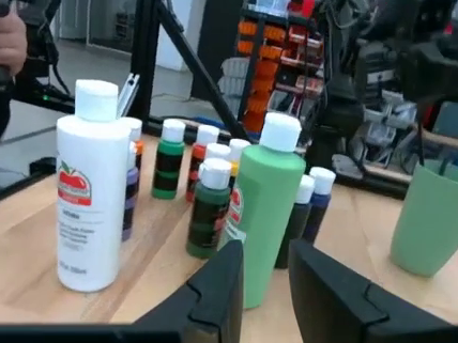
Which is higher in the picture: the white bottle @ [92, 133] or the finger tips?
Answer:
the white bottle @ [92, 133]
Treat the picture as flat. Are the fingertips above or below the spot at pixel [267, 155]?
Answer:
below
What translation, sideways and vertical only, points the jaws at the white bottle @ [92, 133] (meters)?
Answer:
0.100 m to the left / 0.015 m up
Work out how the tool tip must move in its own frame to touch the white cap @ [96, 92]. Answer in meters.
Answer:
0.097 m to the left / 0.039 m up / 0.135 m forward
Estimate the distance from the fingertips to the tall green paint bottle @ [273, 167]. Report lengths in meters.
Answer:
0.139 m
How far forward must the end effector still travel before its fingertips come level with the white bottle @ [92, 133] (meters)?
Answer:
0.127 m
